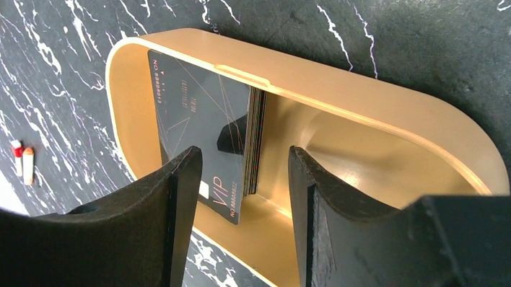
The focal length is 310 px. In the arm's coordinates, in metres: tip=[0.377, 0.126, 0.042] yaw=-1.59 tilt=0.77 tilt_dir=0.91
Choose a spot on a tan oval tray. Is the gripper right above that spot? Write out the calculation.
Tan oval tray: at (328, 85)
Going straight down, the gripper lands at: (243, 154)
Gap right in the picture ≈ 0.040 m
Gap up in the picture ≈ 0.044 m
Picture right, in the arm's axes = (cos(yaw), sin(yaw)) = (cos(-1.59), sin(-1.59)) = (-0.019, -1.000)
Picture up, in the arm's axes = (-sin(yaw), cos(yaw)) = (1.000, -0.019)
Move = gap right × picture right + gap up × picture up = 0.040 × (-0.019, -1.000) + 0.044 × (1.000, -0.019) = (0.043, -0.041) m
Goal = tip + move = (0.377, 0.126) + (0.043, -0.041) = (0.420, 0.085) m
Length of the move = √(0.043² + (-0.041)²) = 0.059 m
Lined up (within 0.02 m)? 0.059 ≥ 0.02, so no
